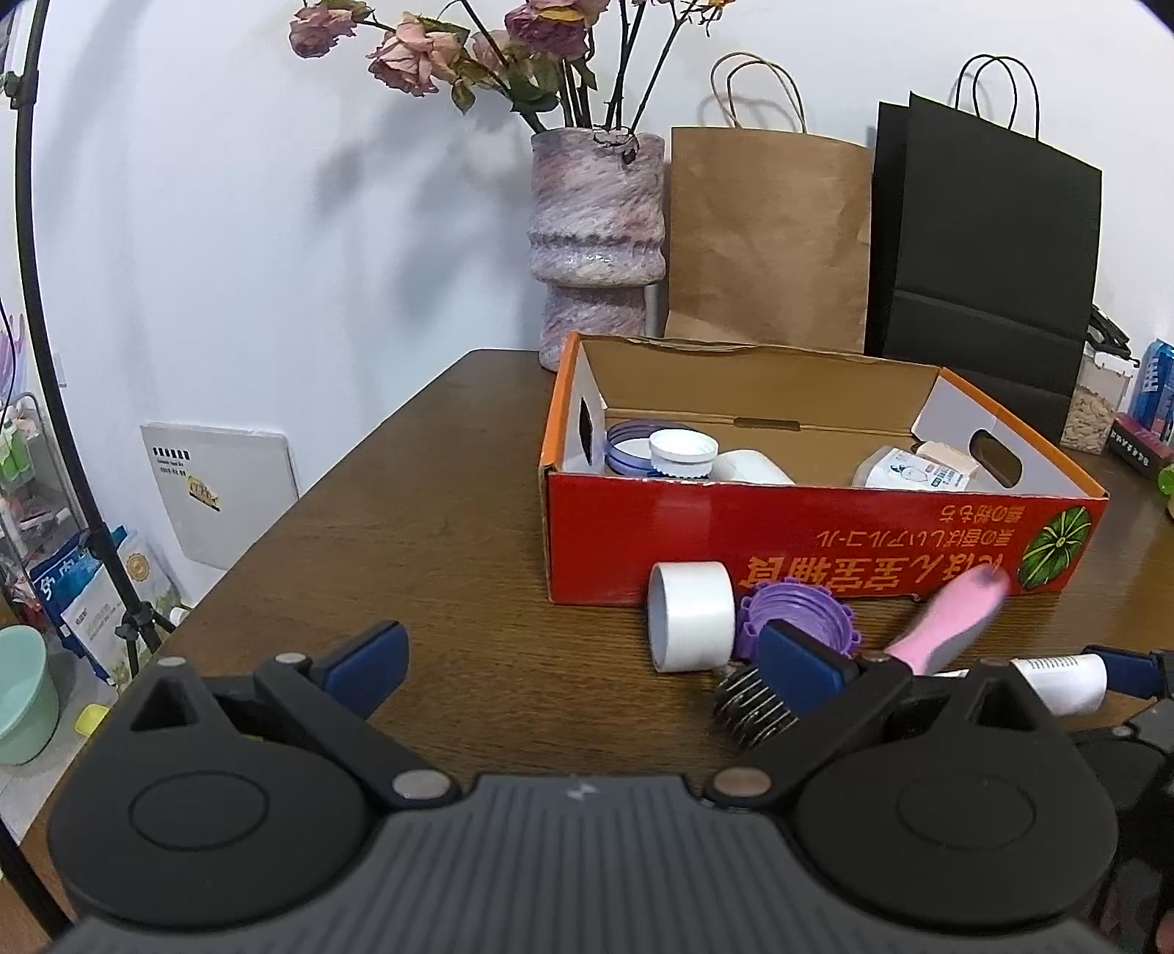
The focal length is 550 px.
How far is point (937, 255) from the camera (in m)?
0.397
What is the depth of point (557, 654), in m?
0.225
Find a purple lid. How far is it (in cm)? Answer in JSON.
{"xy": [808, 607], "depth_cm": 21.8}
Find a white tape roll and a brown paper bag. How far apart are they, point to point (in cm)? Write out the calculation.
White tape roll: pixel (690, 597), depth ≈ 19.4 cm
Brown paper bag: pixel (768, 213), depth ≈ 45.7 cm
Gap across the image ≈ 33.4 cm
Depth gap = 45.7 − 19.4 = 26.3 cm
Distance = √(gap across the image² + depth gap²) = √(33.4² + 26.3²) = 42.5 cm
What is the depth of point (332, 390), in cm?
71.8
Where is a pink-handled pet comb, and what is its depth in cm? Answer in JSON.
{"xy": [968, 604], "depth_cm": 21.1}
